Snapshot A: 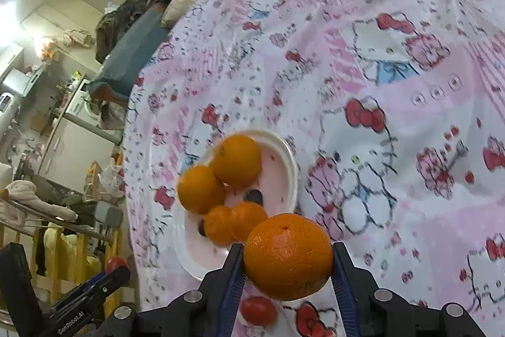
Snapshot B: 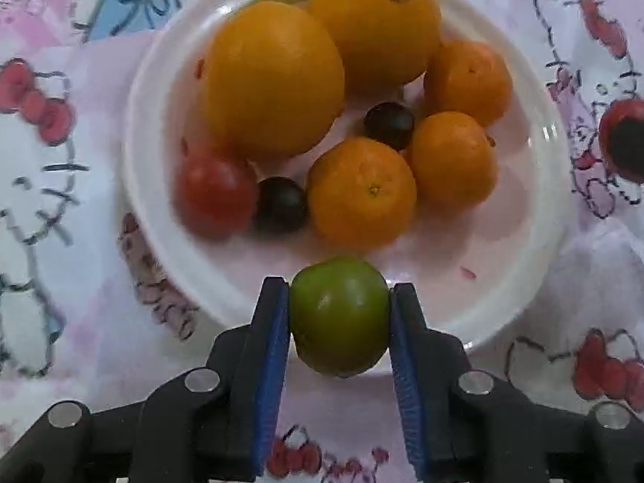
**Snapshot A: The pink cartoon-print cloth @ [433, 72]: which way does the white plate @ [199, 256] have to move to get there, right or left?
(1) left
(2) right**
2

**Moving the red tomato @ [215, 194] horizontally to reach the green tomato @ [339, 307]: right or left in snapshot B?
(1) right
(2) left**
1

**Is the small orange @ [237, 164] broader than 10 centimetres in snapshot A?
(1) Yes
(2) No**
2

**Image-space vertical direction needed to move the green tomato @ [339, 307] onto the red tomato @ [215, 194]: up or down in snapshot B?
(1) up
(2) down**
1

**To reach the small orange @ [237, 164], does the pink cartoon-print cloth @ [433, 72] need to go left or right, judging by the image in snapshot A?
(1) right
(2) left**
2

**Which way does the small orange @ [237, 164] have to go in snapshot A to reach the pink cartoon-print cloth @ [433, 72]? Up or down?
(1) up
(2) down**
1

